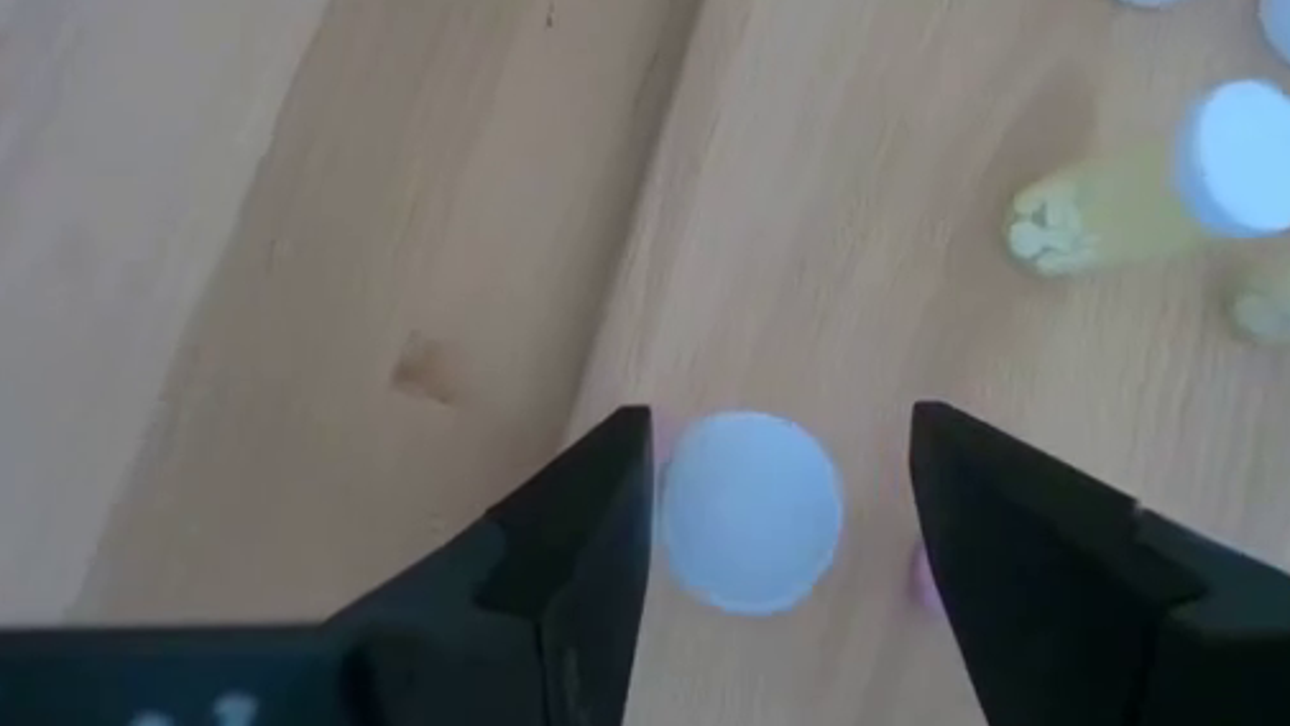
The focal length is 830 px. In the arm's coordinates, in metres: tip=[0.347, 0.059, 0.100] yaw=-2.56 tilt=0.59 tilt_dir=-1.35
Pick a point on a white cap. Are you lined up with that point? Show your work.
White cap: pixel (752, 486)
Where the gripper would land: (786, 446)
Offset right in the image ≈ -0.005 m
Offset up in the image ≈ -0.005 m
Image right, in the arm's axes = (cos(yaw), sin(yaw)) = (cos(-2.56), sin(-2.56)) = (-0.836, -0.549)
Image up, in the arm's axes = (-sin(yaw), cos(yaw)) = (0.549, -0.836)
Move = offset right * image right + offset up * image up = -0.005 * (-0.836, -0.549) + (-0.005) * (0.549, -0.836) = (0.001, 0.007) m
New position = tip + move = (0.347, 0.059) + (0.001, 0.007) = (0.348, 0.066) m
Distance to move = sqrt(0.001^2 + 0.007^2) = 0.007 m
Lined up (within 0.02 m)? 0.007 < 0.02, so yes
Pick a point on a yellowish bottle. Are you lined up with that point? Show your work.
Yellowish bottle: pixel (1229, 185)
Where the gripper would land: (786, 446)
Offset right in the image ≈ 0.080 m
Offset up in the image ≈ 0.045 m
Image right, in the arm's axes = (cos(yaw), sin(yaw)) = (cos(-2.56), sin(-2.56)) = (-0.836, -0.549)
Image up, in the arm's axes = (-sin(yaw), cos(yaw)) = (0.549, -0.836)
Move = offset right * image right + offset up * image up = 0.080 * (-0.836, -0.549) + 0.045 * (0.549, -0.836) = (-0.042, -0.082) m
New position = tip + move = (0.347, 0.059) + (-0.042, -0.082) = (0.305, -0.023) m
Distance to move = sqrt((-0.042)^2 + (-0.082)^2) = 0.092 m
Lined up (within 0.02 m)? 0.092 >= 0.02, so no
